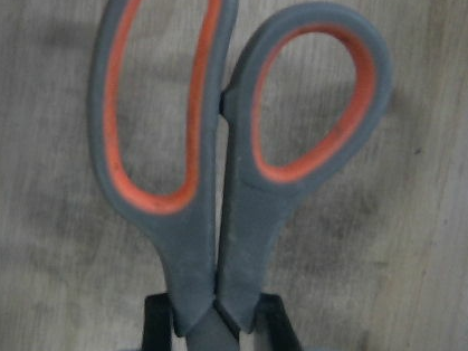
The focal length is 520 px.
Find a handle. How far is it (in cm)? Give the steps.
Pixel: (178, 218)
Endpoints: (88, 130), (214, 141)
Span in the image = sqrt((214 - 88)^2 + (141 - 130)^2) = 126 px
True span ≈ 3.4 cm
Depth = focal length * true span / span in the image = 520 * 3.4 / 126 = 14.0 cm
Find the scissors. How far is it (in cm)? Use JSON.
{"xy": [212, 294], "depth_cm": 14.4}
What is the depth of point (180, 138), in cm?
18.2
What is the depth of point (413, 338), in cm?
18.5
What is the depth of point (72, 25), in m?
0.180
